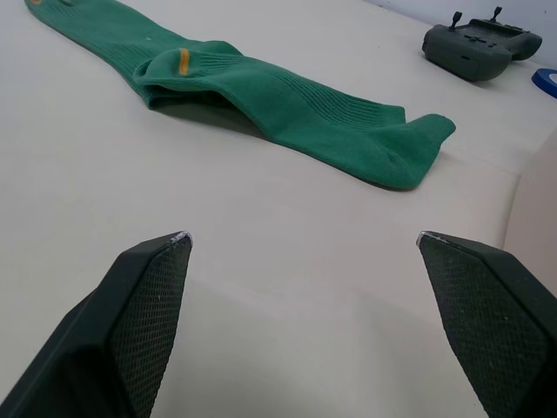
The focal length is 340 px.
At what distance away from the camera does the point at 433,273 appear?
0.095m

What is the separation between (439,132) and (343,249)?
0.389ft

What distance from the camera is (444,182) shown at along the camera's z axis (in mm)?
224

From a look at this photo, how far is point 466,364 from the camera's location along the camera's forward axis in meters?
0.077

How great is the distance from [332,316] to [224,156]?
10.9 cm

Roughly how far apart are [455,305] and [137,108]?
200 millimetres

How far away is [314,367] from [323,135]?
15.3 centimetres

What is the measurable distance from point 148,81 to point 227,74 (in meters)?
0.048

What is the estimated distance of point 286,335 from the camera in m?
0.126

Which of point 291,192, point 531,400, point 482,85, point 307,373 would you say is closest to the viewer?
point 531,400

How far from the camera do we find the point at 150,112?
208 mm

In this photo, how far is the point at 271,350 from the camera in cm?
11.9

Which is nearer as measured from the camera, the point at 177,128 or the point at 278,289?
the point at 278,289

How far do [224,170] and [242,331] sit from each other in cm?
9.6

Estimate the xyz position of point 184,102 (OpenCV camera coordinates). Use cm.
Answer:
(-6.2, -6.9, 22.3)

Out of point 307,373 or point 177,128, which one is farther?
point 177,128

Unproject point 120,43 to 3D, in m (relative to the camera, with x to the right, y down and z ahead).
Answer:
(-0.120, -0.124, 0.255)

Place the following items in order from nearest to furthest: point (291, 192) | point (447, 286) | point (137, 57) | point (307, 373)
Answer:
point (447, 286) < point (307, 373) < point (291, 192) < point (137, 57)

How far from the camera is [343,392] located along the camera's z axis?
11.5cm

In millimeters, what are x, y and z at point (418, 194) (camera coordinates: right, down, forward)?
(87, -8, 209)

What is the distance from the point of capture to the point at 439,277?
0.091 m

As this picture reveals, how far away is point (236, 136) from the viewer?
0.213m

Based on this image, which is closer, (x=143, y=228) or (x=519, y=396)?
(x=519, y=396)
